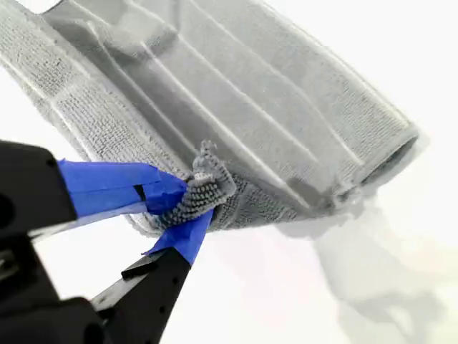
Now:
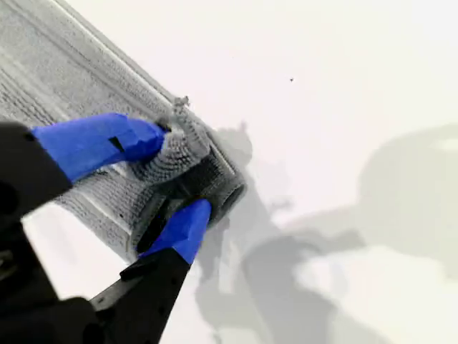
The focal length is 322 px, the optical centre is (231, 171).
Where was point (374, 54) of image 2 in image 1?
out of view
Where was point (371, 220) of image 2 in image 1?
out of view
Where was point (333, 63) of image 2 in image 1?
out of view
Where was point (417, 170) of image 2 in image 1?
out of view
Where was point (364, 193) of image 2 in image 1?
out of view
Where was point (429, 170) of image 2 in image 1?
out of view
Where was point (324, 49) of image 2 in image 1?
out of view
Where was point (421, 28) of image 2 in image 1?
out of view
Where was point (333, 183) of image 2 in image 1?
out of view
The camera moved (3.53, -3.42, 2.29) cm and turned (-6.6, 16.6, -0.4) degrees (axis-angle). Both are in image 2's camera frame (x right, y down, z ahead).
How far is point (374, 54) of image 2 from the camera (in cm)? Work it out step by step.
Same point in image 1: out of view, so can't triangulate
Estimated depth ≈ 12.7 cm
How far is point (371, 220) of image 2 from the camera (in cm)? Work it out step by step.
Same point in image 1: out of view, so can't triangulate
Estimated depth ≈ 14.6 cm
